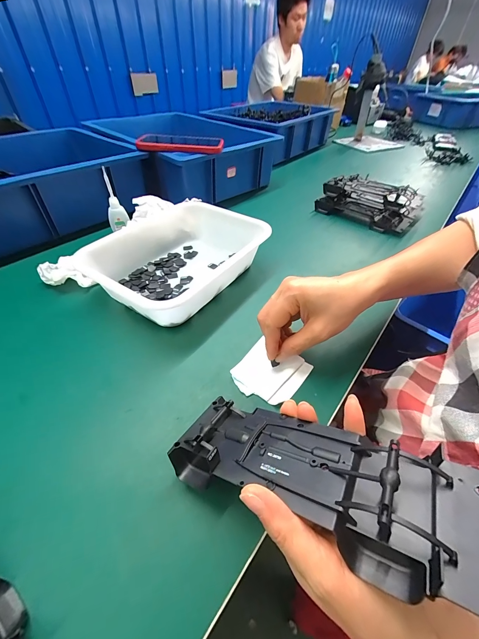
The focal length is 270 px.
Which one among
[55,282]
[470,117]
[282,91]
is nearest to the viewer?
[55,282]

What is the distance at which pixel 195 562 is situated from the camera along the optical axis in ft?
0.613

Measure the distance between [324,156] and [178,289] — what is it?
0.914 metres

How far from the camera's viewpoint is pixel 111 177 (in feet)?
1.615

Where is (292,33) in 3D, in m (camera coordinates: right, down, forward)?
(0.376, -2.032, 1.890)

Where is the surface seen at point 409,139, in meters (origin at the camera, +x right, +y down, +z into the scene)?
(0.723, -0.766, 1.134)

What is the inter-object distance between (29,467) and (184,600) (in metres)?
0.163

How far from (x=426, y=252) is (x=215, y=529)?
35.0 cm

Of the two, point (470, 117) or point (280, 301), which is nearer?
point (280, 301)

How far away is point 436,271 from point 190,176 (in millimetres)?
460

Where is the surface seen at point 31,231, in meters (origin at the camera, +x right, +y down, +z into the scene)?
(-0.356, -0.151, 0.455)

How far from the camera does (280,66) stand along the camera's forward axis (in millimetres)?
2116

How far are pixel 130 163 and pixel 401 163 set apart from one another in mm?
1041

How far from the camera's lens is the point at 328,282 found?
10.29 inches

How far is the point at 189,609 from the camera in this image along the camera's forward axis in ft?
0.557

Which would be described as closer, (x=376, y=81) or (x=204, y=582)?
(x=204, y=582)

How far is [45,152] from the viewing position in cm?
59.9

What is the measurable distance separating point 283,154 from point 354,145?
0.395 meters

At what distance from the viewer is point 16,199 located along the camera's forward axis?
0.413 m

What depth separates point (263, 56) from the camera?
79.68 inches

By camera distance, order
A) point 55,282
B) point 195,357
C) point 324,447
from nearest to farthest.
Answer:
point 324,447 < point 195,357 < point 55,282

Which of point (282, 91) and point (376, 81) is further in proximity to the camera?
point (282, 91)

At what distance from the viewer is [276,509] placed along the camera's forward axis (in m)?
0.148
